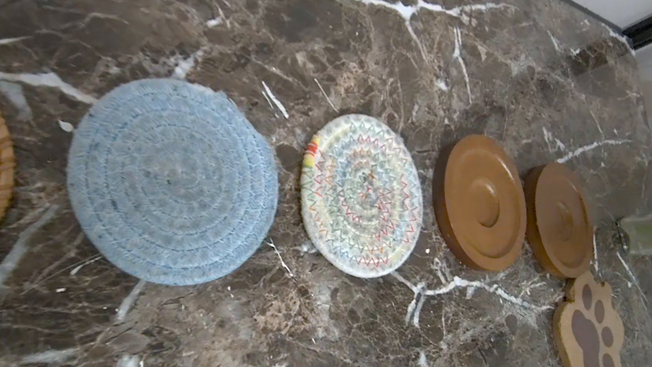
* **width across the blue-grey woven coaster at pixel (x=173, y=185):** 0.102 m
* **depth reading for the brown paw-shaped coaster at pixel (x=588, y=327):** 0.345 m
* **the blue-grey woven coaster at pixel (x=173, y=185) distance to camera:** 0.177 m
